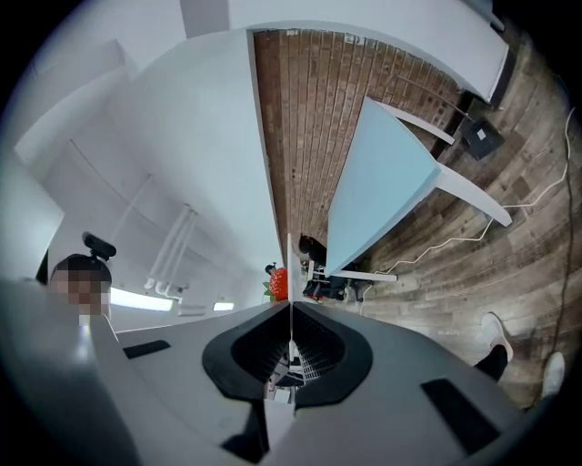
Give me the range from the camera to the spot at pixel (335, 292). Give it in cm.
165.2 cm.
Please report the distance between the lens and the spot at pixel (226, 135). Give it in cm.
82.0 cm.
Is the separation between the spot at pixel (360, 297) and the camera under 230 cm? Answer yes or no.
Yes.
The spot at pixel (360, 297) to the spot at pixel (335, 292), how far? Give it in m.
0.422 m.
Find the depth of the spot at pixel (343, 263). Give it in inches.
32.1 in.
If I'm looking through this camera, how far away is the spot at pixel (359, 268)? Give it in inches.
76.8 in.
